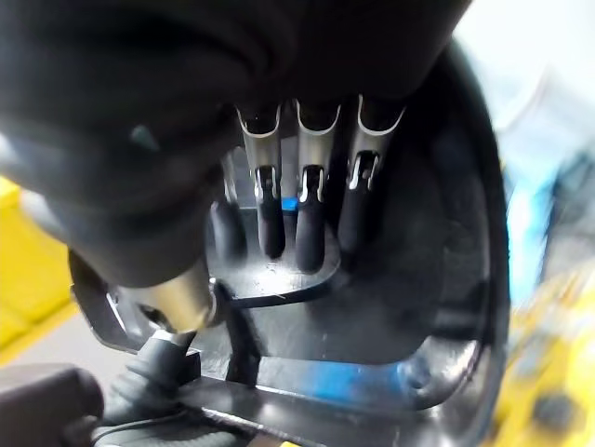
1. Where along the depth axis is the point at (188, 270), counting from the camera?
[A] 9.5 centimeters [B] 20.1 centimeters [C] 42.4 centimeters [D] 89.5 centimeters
[A] 9.5 centimeters
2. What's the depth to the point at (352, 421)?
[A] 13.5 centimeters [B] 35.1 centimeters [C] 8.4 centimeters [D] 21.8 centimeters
[A] 13.5 centimeters
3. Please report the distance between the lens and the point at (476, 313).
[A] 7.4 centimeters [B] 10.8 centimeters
[B] 10.8 centimeters
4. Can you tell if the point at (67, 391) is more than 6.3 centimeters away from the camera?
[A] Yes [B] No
[A] Yes
